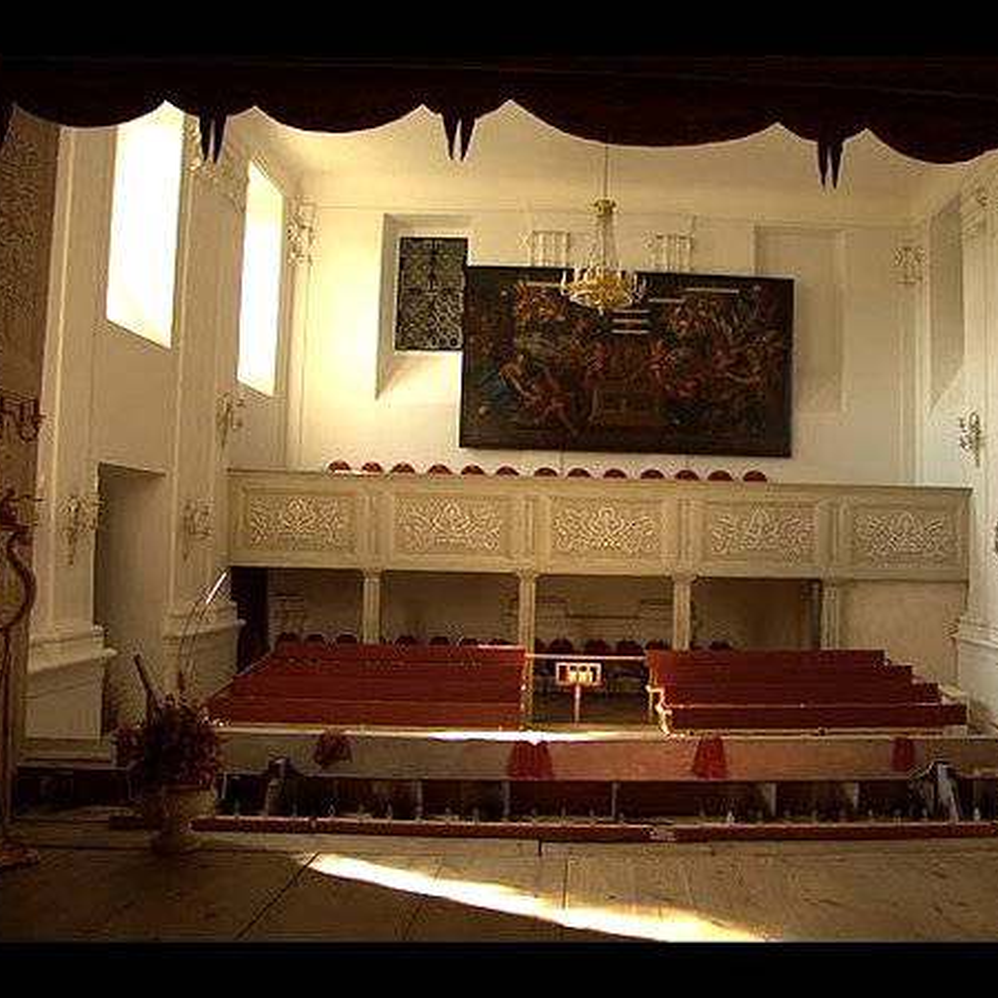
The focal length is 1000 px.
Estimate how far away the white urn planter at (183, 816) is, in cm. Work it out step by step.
Endpoints: (184, 786), (184, 852)
Physical size ~ 26.5 cm
Size in pixels = 852 - 786 = 66 px
Distance from the camera = focal length * physical size / size in pixels = 1000 * 26.5 / 66 = 401.5 cm
